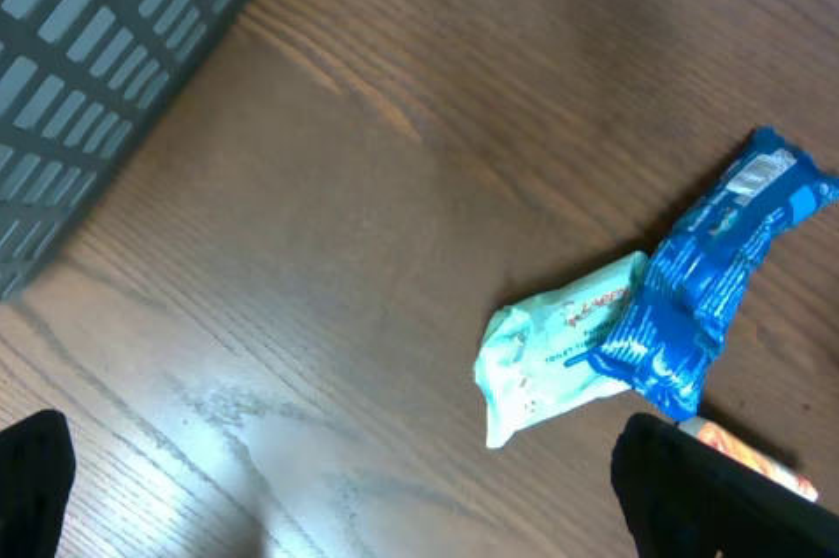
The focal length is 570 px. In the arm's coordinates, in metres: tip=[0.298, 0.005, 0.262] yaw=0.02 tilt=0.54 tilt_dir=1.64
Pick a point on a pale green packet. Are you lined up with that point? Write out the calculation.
Pale green packet: at (536, 376)
Where the gripper would land: (348, 332)
Gap right in the image ~ 0.109 m
Gap up in the image ~ -0.021 m
Image right, in the arm's axes = (cos(yaw), sin(yaw)) = (cos(0.02), sin(0.02)) = (1.000, 0.020)
Image up, in the arm's axes = (-sin(yaw), cos(yaw)) = (-0.020, 1.000)
Move = gap right * image right + gap up * image up = 0.109 * (1.000, 0.020) + (-0.021) * (-0.020, 1.000) = (0.109, -0.019) m
Goal = tip + move = (0.298, 0.005) + (0.109, -0.019) = (0.407, -0.014) m
Length of the move = sqrt(0.109**2 + (-0.019)**2) = 0.111 m
Lined up (within 0.02 m)? 0.111 >= 0.02, so no
